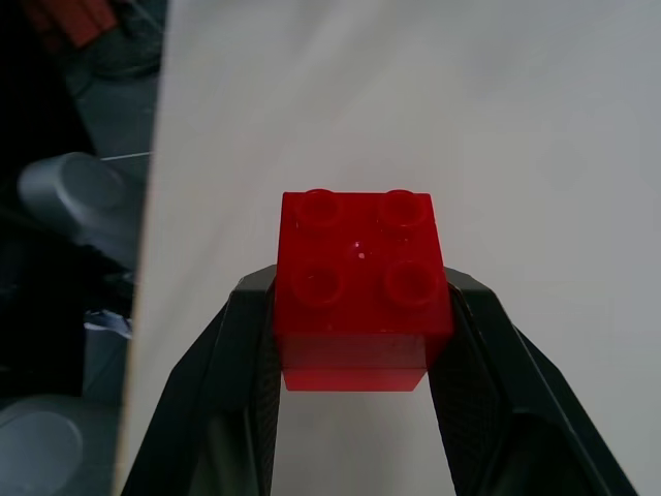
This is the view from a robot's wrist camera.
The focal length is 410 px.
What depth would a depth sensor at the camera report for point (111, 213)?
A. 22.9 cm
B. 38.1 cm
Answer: B. 38.1 cm
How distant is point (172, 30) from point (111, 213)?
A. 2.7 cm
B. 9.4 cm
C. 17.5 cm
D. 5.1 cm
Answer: C. 17.5 cm
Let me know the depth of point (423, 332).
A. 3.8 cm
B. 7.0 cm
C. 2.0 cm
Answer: B. 7.0 cm
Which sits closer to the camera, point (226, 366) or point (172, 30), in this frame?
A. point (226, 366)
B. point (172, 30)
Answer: A. point (226, 366)
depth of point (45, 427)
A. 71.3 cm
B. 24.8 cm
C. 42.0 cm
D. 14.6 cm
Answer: B. 24.8 cm
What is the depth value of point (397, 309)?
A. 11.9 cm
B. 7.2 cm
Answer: B. 7.2 cm
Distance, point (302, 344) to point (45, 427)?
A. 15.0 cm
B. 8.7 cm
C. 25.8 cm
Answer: C. 25.8 cm
